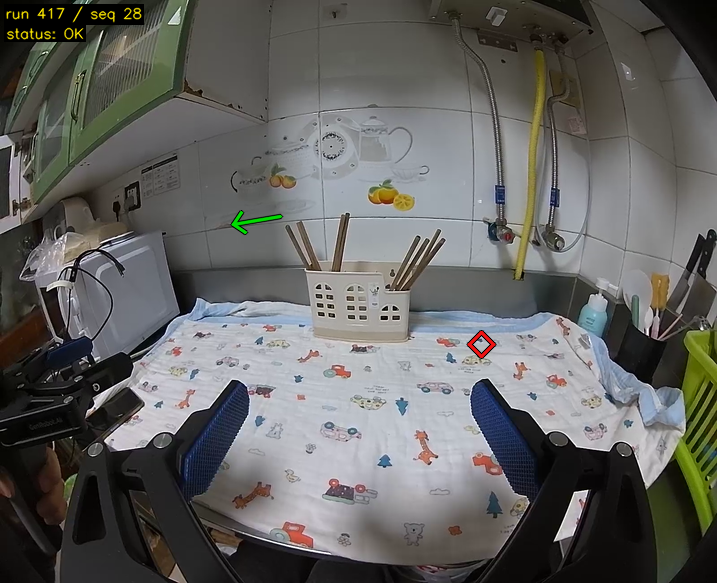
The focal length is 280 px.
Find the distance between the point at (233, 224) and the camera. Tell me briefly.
Looks like 24.6 inches.
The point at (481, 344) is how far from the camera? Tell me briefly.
It's roughly 20.0 inches from the lens.
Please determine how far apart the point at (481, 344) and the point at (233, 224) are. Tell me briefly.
Close to 25.1 inches.
